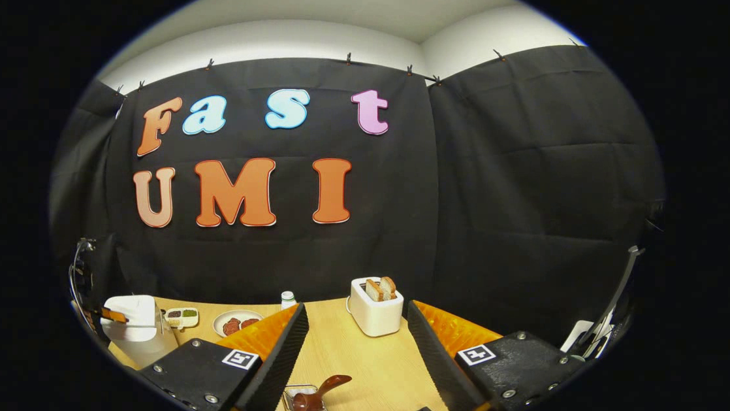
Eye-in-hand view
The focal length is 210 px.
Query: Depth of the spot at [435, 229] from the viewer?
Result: About 101.7 cm
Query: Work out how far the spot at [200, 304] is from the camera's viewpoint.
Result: About 59.7 cm
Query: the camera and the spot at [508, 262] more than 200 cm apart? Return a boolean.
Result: False
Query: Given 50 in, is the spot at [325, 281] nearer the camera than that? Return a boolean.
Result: True
